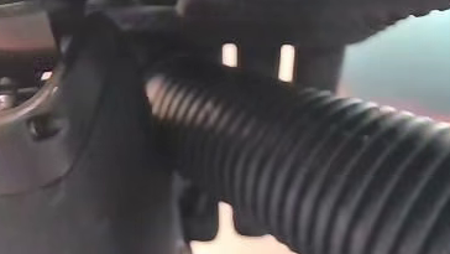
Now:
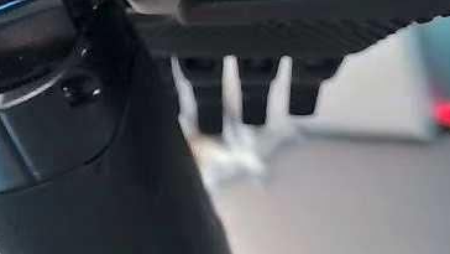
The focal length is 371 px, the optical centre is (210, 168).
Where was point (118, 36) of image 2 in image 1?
on the gripper
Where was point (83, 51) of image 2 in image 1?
on the gripper
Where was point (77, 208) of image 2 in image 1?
on the gripper
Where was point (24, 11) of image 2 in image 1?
on the gripper
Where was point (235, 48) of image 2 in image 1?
on the gripper
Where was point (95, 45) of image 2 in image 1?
on the gripper
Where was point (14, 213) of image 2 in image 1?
on the gripper
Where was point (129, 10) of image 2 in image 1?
on the gripper
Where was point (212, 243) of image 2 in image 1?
on the gripper
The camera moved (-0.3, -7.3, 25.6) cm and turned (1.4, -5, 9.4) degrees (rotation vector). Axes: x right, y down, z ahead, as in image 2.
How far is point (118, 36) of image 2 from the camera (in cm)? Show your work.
Same point in image 1: it moves with the camera, so can't triangulate
Estimated depth ≈ 6.6 cm
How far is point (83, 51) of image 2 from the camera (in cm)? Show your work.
Same point in image 1: it moves with the camera, so can't triangulate
Estimated depth ≈ 6.1 cm
